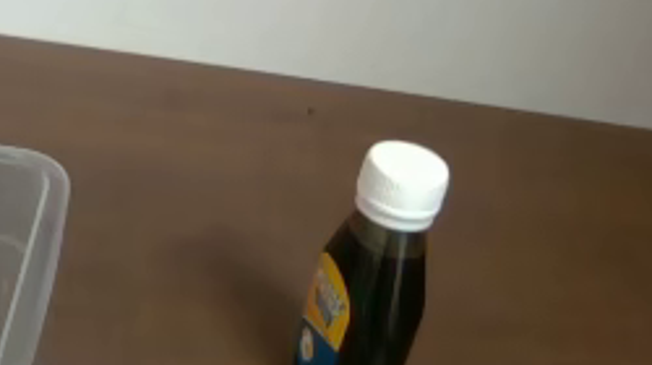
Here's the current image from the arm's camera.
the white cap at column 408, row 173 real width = 2.9cm.
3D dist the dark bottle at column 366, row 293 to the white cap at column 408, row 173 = 4.8cm.
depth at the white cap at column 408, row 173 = 29.4cm.
